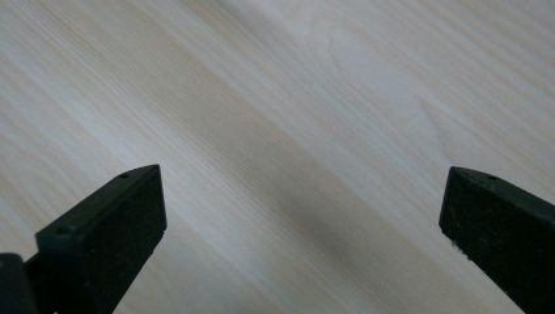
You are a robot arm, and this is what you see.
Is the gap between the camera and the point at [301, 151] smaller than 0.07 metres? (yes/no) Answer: No
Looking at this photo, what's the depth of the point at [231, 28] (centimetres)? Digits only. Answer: 18.2
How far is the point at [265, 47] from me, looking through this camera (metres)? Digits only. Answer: 0.181
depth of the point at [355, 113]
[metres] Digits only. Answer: 0.176
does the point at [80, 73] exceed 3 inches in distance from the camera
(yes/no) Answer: Yes
